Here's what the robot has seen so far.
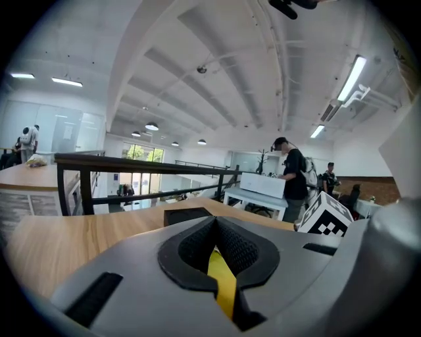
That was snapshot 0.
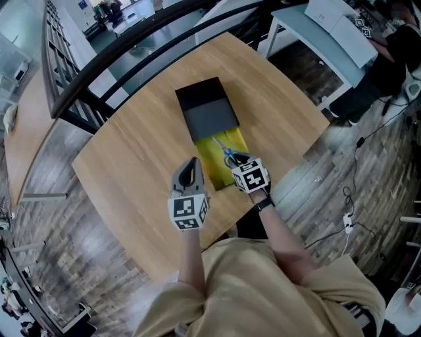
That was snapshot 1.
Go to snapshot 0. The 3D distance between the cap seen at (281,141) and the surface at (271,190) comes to 2.4 feet.
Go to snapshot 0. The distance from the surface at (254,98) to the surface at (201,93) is 6.1 feet.
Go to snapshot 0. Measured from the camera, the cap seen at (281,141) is 4.1 feet away.
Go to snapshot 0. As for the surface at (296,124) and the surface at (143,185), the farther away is the surface at (143,185).
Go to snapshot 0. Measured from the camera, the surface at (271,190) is 3.8 feet away.
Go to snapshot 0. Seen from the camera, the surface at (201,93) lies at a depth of 9.9 feet.
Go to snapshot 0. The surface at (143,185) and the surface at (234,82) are 23.4 feet apart.
